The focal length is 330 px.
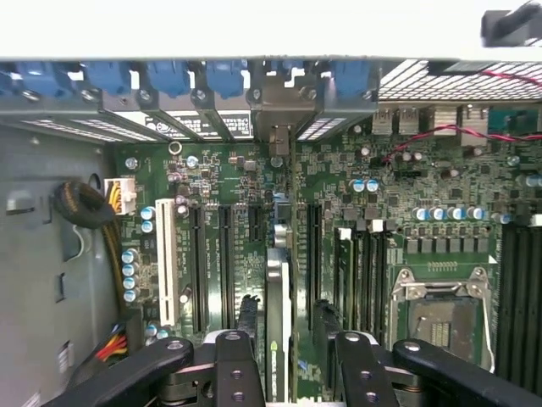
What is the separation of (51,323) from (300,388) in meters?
0.173

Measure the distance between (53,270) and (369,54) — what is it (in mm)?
177

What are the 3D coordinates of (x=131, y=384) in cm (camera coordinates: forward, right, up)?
(8.0, -3.3, -4.3)

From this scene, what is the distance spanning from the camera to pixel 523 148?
0.782ft

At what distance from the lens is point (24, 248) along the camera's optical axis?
15.0 centimetres

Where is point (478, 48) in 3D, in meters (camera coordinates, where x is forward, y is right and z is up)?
(0.083, 0.053, 0.040)

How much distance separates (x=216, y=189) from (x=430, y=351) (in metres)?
0.169

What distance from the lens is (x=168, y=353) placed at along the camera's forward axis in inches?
3.68

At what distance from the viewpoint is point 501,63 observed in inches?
3.42

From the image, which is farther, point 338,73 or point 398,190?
point 398,190

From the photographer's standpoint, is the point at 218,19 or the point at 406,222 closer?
the point at 218,19

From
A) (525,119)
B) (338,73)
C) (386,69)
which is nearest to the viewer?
(338,73)

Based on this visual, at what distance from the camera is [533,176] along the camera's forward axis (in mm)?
233

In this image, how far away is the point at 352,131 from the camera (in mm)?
230

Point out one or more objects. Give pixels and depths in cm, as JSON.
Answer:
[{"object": "gpu", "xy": [276, 322], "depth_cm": 16.5}, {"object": "motherboard", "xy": [221, 187], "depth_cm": 23.3}, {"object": "empty processor socket", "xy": [441, 313], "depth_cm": 24.4}]

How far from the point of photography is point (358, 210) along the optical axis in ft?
0.777

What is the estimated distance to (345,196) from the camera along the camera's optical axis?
0.235m

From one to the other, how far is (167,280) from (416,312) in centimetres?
18.0
